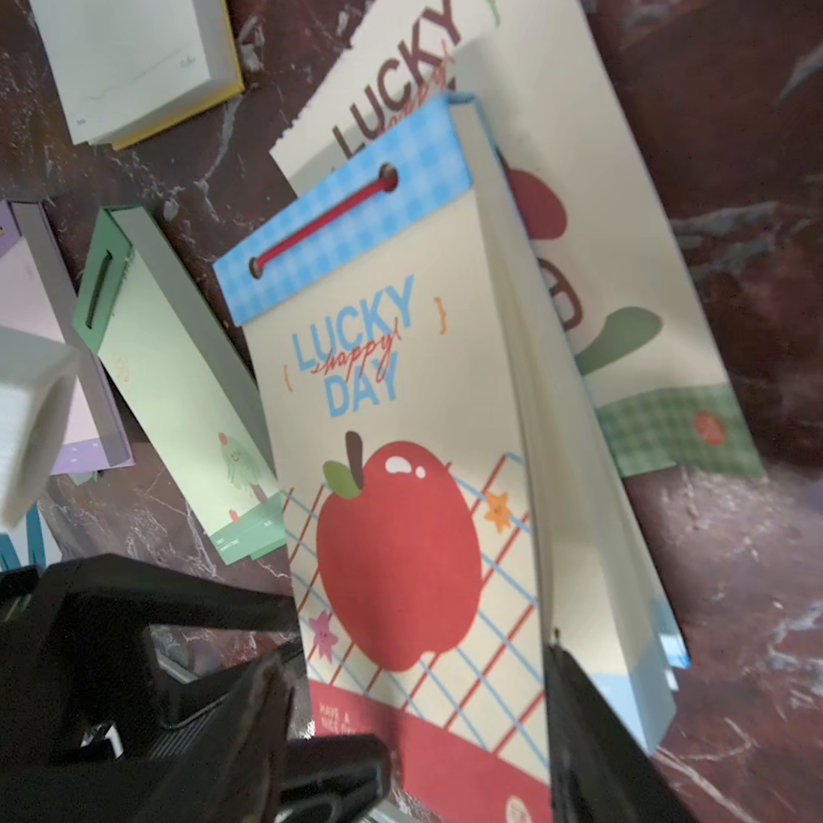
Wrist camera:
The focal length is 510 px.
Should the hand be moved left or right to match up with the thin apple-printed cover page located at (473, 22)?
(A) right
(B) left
A
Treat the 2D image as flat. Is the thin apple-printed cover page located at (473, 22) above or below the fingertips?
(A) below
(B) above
B
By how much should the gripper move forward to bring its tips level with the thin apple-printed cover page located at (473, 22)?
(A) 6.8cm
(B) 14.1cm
A
